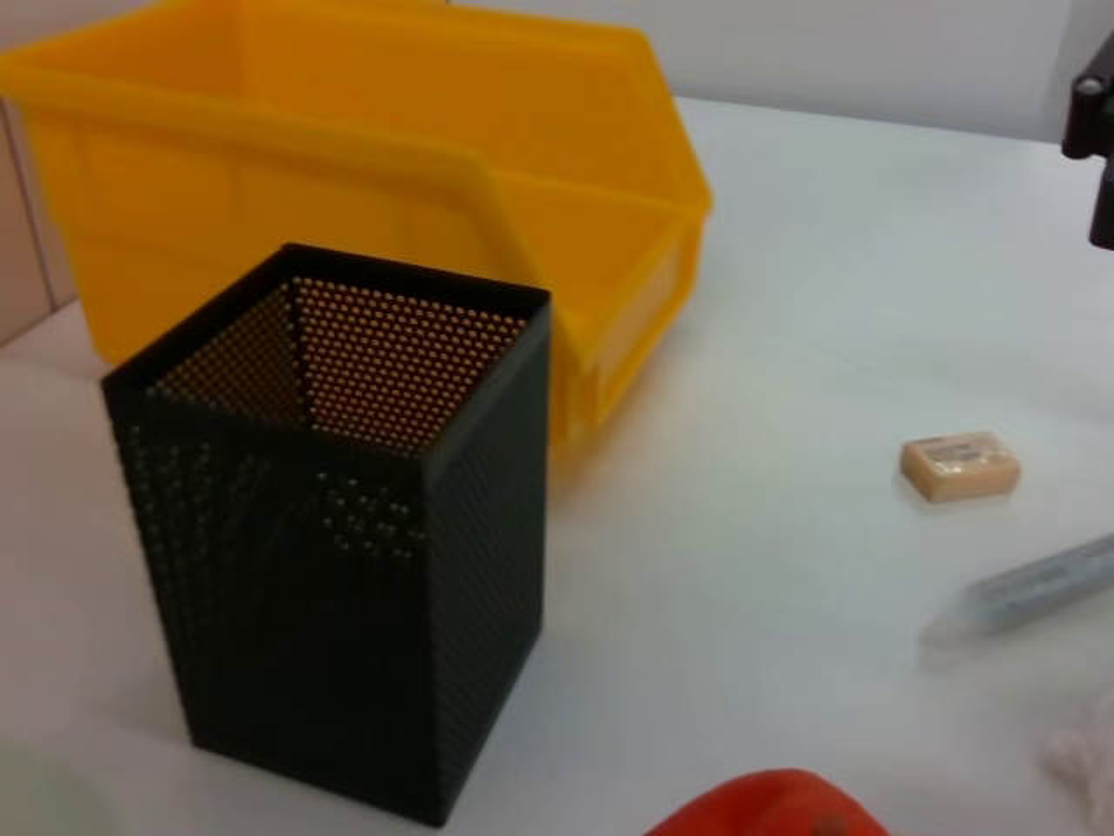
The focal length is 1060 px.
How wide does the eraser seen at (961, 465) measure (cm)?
2.3 cm, roughly.

